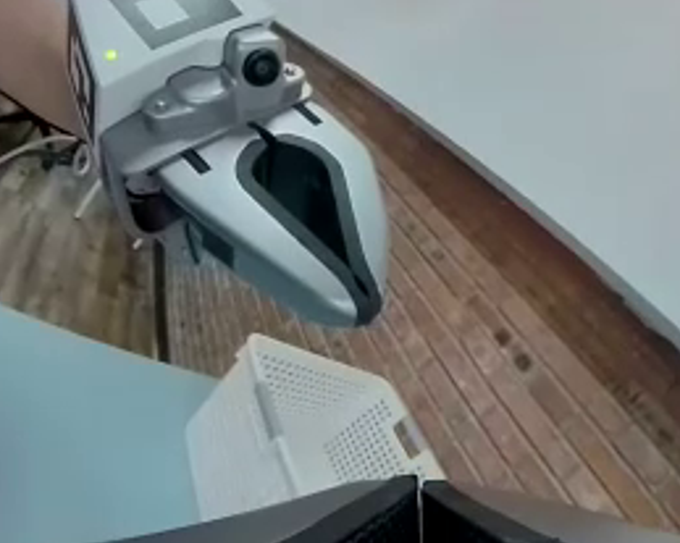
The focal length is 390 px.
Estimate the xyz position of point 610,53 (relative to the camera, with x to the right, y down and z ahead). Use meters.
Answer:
(0.578, -0.499, 0.697)

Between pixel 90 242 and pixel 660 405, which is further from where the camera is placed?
pixel 90 242

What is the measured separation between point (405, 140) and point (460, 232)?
448 mm

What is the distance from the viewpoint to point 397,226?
108.0cm

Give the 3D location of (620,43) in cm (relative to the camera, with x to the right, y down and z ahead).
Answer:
(60.7, -53.1, 69.0)

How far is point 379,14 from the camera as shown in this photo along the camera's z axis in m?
1.538

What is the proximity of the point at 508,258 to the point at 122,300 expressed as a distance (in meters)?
1.664

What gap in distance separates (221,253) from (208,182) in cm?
3.0

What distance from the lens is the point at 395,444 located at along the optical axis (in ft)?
2.230

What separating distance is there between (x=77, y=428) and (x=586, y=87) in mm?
1068

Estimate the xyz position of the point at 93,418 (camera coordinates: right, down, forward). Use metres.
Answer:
(-0.335, 0.190, 0.491)

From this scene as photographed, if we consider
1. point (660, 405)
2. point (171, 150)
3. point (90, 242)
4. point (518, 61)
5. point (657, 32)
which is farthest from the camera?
point (90, 242)

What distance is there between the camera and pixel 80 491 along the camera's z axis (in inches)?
15.83

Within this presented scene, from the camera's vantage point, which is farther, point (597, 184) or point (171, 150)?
point (597, 184)

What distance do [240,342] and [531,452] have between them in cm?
98.1

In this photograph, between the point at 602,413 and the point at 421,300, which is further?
the point at 421,300

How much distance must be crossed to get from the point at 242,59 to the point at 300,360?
498 millimetres

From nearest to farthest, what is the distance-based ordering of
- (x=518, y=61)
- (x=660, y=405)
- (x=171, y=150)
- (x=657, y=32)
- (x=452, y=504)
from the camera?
(x=452, y=504), (x=171, y=150), (x=660, y=405), (x=657, y=32), (x=518, y=61)

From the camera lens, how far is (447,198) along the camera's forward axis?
39.66 inches

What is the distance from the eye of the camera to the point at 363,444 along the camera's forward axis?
71.9 cm

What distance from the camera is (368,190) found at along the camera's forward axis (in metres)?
0.181

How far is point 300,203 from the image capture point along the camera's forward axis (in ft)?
0.644

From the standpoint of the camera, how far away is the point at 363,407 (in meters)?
0.752
